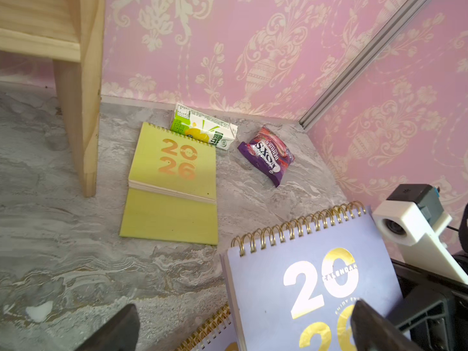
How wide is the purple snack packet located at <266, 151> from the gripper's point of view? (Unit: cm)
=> Around 11.1 cm, I'd say.
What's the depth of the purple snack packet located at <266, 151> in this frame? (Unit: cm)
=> It's 52.9 cm away.
